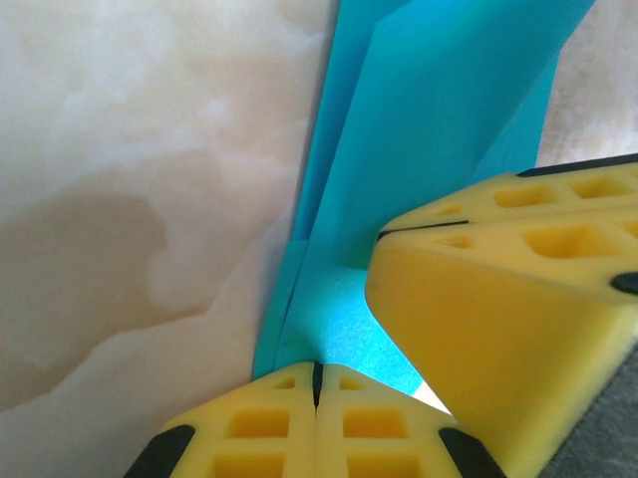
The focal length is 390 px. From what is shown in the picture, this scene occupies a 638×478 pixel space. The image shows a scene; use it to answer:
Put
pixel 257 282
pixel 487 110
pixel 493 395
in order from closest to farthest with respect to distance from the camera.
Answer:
1. pixel 493 395
2. pixel 257 282
3. pixel 487 110

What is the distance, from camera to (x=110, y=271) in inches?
2.37

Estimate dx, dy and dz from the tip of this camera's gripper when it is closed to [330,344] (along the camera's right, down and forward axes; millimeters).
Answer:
(4, -10, 0)

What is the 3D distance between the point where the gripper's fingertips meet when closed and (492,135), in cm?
7.9

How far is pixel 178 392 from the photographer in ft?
0.241

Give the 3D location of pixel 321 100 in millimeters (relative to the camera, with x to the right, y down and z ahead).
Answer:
(2, -27, 75)

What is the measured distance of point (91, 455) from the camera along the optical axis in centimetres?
6.6

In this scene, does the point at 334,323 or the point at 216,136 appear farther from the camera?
the point at 334,323

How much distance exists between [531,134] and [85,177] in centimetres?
12.8

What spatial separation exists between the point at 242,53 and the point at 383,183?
0.040m

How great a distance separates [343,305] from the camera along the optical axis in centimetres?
9.3

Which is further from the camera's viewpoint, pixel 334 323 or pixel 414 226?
pixel 334 323

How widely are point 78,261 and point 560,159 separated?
0.166m

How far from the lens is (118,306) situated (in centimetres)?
6.2

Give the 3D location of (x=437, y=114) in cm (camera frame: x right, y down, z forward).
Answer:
(2.8, -2.9, 8.9)

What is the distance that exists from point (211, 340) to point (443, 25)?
3.12 inches

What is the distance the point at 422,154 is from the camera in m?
0.091

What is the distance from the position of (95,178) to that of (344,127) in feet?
0.151

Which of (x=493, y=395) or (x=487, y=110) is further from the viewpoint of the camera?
(x=487, y=110)

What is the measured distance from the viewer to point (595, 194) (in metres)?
0.074

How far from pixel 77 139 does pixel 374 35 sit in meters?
0.056

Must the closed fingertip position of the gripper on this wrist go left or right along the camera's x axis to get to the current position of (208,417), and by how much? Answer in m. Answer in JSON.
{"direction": "left", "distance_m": 0.019}

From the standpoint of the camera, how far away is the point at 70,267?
0.057m

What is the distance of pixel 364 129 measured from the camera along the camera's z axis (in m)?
0.081

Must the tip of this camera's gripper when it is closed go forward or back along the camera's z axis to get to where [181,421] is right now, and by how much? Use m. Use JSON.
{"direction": "back", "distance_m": 0.027}

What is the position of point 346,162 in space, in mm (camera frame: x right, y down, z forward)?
(7, -17, 81)

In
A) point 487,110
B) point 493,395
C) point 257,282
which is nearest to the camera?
point 493,395
